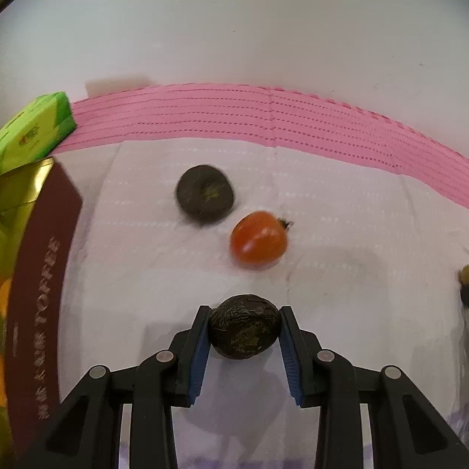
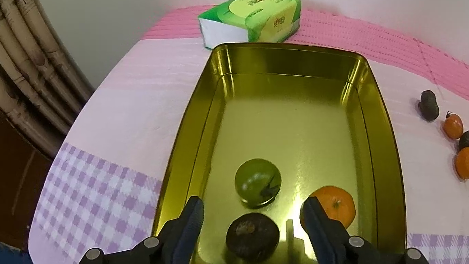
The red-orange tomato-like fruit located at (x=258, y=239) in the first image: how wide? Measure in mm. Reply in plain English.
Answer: 34 millimetres wide.
